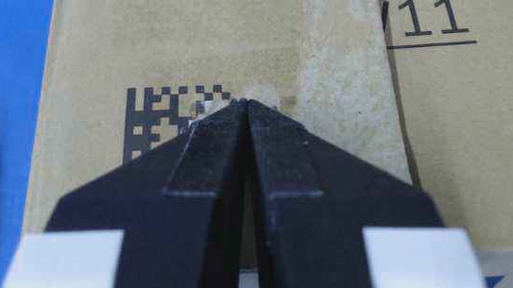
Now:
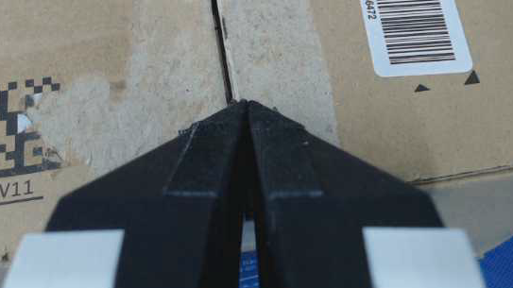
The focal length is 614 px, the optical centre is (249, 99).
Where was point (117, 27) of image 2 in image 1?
[287, 40]
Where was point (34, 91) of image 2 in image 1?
[204, 97]
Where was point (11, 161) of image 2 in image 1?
hidden
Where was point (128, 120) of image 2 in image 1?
hidden
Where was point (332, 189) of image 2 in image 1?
on the gripper
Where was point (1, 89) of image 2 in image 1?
[172, 92]
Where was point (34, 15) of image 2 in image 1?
[203, 20]
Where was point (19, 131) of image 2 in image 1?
hidden
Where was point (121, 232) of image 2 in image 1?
on the gripper
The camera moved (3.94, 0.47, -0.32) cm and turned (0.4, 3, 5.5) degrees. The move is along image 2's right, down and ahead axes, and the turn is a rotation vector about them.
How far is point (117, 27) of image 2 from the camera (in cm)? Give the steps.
In image 1: (287, 40)
Lens distortion: small
Without the rotation = (287, 40) rotated by (-0.4, -3, -5.5) degrees = (249, 43)
Shift in x = 249 - 117 = 132 px
Pixels from centre = 249 - 249 = 0 px
Depth = (focal length · move right - pixels from centre · move ahead) / shift = (614 · 3.94 - 0 · (-0.32)) / 132 = (2419.16 - 0) / 132 = 2419.16 / 132 = 18.3 cm
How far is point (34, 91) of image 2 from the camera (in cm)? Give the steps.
In image 1: (204, 97)
Lens distortion: small
Without the rotation = (204, 97) rotated by (-0.4, -3, -5.5) degrees = (172, 107)
Shift in x = 172 - 34 = 138 px
Pixels from centre = 172 - 249 = -77 px
Depth = (focal length · move right - pixels from centre · move ahead) / shift = (614 · 3.94 - (-77) · (-0.32)) / 138 = (2419.16 - 24.64) / 138 = 2394.52 / 138 = 17.4 cm
